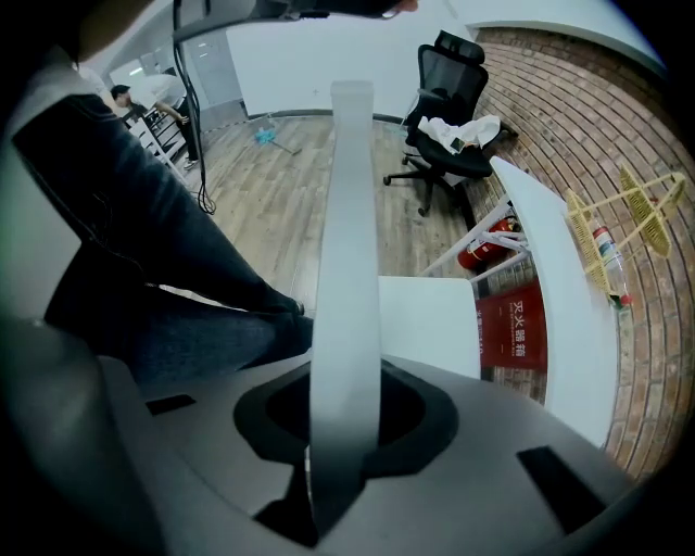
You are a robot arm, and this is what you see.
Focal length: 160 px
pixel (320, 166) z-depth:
123 centimeters
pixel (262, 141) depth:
136 centimeters
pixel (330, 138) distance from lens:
141 centimeters
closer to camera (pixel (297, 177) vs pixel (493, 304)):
pixel (493, 304)
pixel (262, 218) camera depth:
104 centimeters
